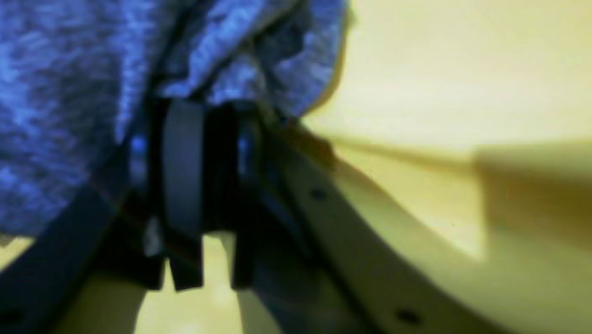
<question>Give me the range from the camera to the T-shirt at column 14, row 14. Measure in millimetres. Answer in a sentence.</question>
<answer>The camera is separated from the T-shirt at column 14, row 14 by 98 mm.</answer>
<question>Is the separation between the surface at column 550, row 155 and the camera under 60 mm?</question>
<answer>no</answer>
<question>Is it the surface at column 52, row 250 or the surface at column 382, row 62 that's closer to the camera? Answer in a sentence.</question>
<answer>Between the surface at column 52, row 250 and the surface at column 382, row 62, the one that comes first in depth is the surface at column 52, row 250.</answer>
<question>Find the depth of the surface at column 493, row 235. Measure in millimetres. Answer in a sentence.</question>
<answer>The surface at column 493, row 235 is at a depth of 106 mm.</answer>
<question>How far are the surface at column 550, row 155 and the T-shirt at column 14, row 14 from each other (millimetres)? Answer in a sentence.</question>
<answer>Going straight from the surface at column 550, row 155 to the T-shirt at column 14, row 14 covers 118 mm.</answer>
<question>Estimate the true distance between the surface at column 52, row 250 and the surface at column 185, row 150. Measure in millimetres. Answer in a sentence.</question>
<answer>The segment joining the surface at column 52, row 250 and the surface at column 185, row 150 has a length of 31 mm.</answer>
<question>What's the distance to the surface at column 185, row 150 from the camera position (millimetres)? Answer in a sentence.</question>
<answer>The depth at the surface at column 185, row 150 is 89 mm.</answer>
